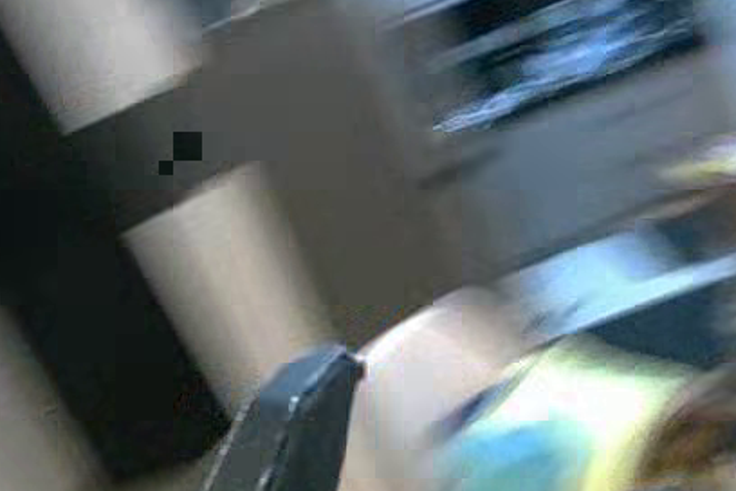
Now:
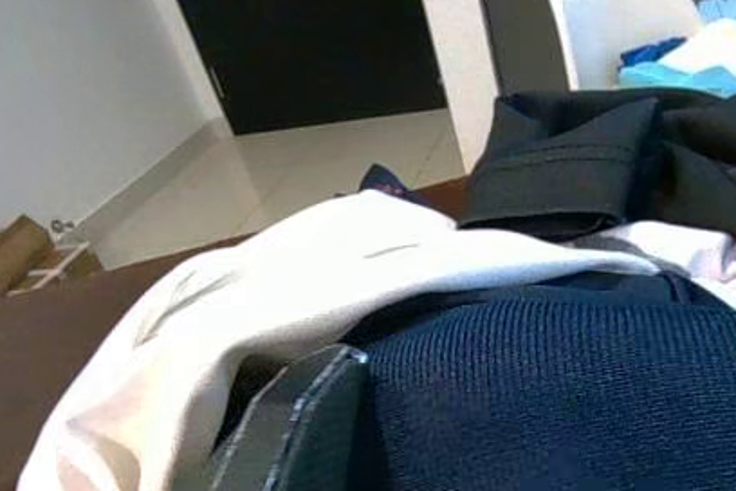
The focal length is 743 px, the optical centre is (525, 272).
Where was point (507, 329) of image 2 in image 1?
out of view
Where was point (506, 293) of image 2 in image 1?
out of view
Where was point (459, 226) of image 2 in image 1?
out of view
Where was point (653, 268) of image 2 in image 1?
out of view
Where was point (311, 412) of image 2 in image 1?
on the gripper
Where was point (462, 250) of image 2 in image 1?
out of view
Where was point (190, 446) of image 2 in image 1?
out of view
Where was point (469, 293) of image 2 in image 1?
out of view
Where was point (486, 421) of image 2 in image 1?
out of view
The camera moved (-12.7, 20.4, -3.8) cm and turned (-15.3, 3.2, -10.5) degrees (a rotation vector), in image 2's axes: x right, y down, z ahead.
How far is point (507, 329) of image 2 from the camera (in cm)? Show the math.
Match in image 1: out of view, so can't triangulate
Estimated depth ≈ 10.5 cm
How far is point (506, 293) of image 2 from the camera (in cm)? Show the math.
Match in image 1: out of view, so can't triangulate
Estimated depth ≈ 12.2 cm
